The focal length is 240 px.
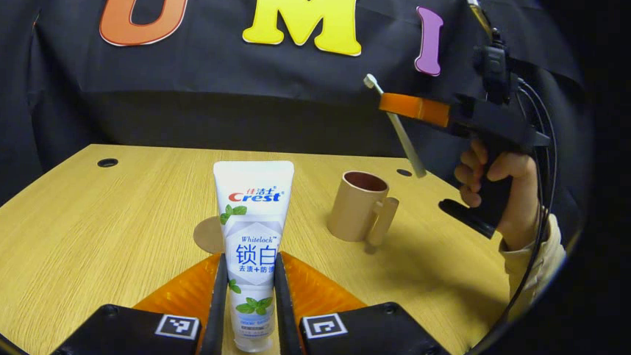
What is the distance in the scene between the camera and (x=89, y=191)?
281 mm

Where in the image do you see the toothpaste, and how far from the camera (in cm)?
(253, 237), 12.0 cm

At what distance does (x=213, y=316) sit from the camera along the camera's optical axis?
7.4cm

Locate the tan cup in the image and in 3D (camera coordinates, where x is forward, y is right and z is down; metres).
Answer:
[359,207], at (0.319, 0.062, 0.047)

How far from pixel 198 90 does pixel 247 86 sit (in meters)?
0.125

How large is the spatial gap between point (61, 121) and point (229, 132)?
52.0 centimetres

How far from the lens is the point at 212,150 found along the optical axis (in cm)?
59.2

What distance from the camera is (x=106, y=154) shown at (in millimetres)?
421

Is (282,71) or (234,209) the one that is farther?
(282,71)

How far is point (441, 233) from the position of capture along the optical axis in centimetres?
42.4

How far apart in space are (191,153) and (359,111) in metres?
0.510

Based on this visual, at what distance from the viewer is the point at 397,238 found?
383 millimetres

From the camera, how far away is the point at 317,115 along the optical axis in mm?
654

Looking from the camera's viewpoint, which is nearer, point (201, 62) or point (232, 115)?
point (201, 62)

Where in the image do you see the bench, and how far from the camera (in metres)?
(93, 237), 0.203 metres

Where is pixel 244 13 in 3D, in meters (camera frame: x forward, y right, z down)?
(0.451, -0.149, -0.483)

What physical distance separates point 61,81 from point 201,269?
0.706 metres

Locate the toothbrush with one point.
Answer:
(394, 119)

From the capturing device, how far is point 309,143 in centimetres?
68.8

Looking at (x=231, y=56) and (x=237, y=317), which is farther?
(x=231, y=56)

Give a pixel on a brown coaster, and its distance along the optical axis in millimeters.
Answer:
[207, 234], 292 millimeters

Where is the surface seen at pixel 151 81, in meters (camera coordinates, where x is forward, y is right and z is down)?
(0.428, -0.391, -0.274)
